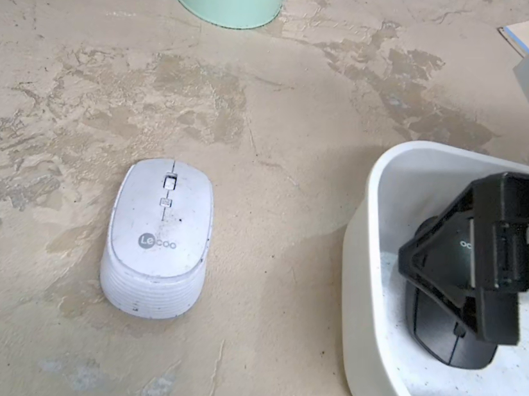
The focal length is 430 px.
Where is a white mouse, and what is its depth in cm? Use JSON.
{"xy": [154, 256], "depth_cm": 22.4}
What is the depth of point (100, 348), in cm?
22.6
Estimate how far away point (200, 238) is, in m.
0.239
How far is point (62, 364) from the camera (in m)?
0.218
